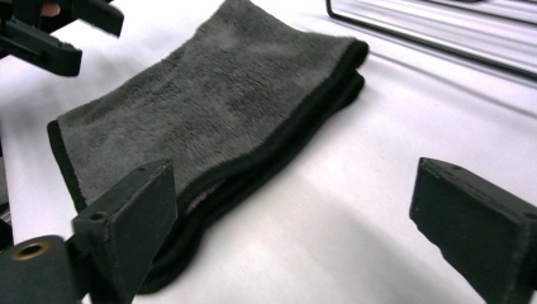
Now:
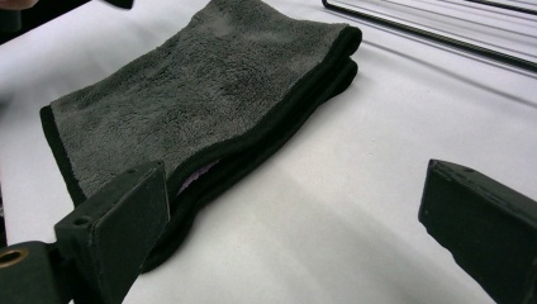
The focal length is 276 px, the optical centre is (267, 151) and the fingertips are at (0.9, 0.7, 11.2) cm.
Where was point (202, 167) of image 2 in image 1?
[209, 187]
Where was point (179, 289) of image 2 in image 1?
out of view
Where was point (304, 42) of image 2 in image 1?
[310, 55]
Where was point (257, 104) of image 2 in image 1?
[264, 121]
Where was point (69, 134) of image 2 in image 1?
[75, 150]
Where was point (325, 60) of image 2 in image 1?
[332, 76]
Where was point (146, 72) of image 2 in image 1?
[151, 86]
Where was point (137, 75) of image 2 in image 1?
[143, 89]
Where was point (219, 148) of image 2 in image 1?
[226, 168]
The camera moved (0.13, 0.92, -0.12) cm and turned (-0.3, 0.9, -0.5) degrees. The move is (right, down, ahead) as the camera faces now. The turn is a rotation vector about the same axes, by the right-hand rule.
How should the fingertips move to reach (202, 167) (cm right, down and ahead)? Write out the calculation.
Same point in image 1: (209, 187)
Lens distortion: small
Corrected for the turn = (209, 187) rotated by (0.3, -0.9, 0.5) degrees = (204, 185)
Shift in y = 185 - 167 = 18 px
Pixels from centre = 185 - 151 = 34 px
Depth = (focal length * move down - pixels from centre * move ahead) / shift = (276 * 0.92 - 34 * (-0.12)) / 18 = (253.92 - (-4.08)) / 18 = 258 / 18 = 14.3 cm
Right of the camera = (x - centre x) * depth / focal length = (202 - 267) * 14.3 / 276 = -3.4 cm
Down from the camera = (y - centre y) * depth / focal length = (167 - 151) * 14.3 / 276 = 0.8 cm
From the fingertips = (right, down, depth) - fingertips = (-3.4, 0.8, 14.3) - (0.9, 0.7, 11.2) = (-4.3, 0.1, 3.1) cm
Between the fingers? no
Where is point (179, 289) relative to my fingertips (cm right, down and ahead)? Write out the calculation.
Same point in image 1: out of view, so can't triangulate
Depth by eye ~ 13.3 cm
Right of the camera = (x - centre x) * depth / focal length = (179 - 267) * 13.3 / 276 = -4.2 cm
Down from the camera = (y - centre y) * depth / focal length = (289 - 151) * 13.3 / 276 = 6.7 cm
From the fingertips = (right, down, depth) - fingertips = (-4.2, 6.7, 13.3) - (0.9, 0.7, 11.2) = (-5.1, 6.0, 2.1) cm
Between the fingers? no
